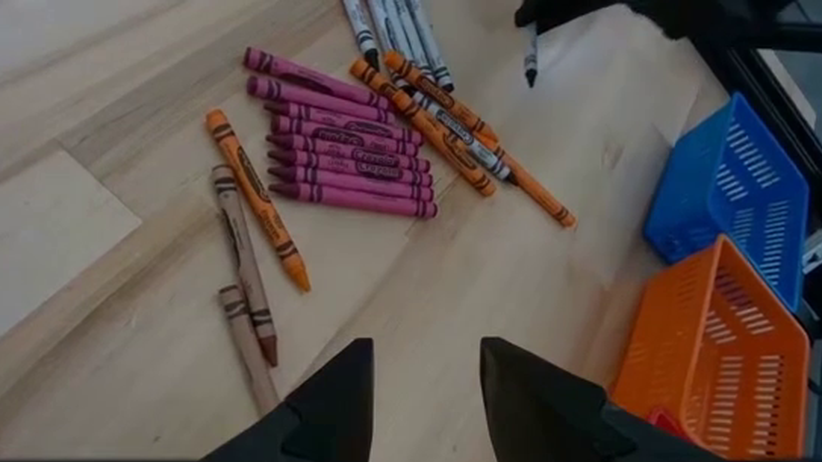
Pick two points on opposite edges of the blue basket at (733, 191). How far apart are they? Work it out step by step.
Real span ≈ 12.0 cm
Edge pixels: (668, 164), (805, 217)
Span in the image = √((805 - 668)² + (217 - 164)²) = 147 px
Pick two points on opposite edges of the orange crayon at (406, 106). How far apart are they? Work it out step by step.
Real span ≈ 10.9 cm
Edge pixels: (356, 60), (494, 188)
Span in the image = √((494 - 356)² + (188 - 60)²) = 188 px
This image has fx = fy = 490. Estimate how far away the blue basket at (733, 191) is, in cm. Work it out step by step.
Distance from the camera = focal length × real span / span in the image = 490 × 12.0 / 147 = 40.0 cm
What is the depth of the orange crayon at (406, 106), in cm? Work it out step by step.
Distance from the camera = focal length × real span / span in the image = 490 × 10.9 / 188 = 28.4 cm
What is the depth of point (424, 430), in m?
0.242
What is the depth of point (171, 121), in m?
0.217
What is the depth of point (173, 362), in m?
0.194
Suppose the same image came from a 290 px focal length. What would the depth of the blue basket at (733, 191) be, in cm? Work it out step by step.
Distance from the camera = focal length × real span / span in the image = 290 × 12.0 / 147 = 23.7 cm
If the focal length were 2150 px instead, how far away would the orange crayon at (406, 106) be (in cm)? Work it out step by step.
Distance from the camera = focal length × real span / span in the image = 2150 × 10.9 / 188 = 124.7 cm
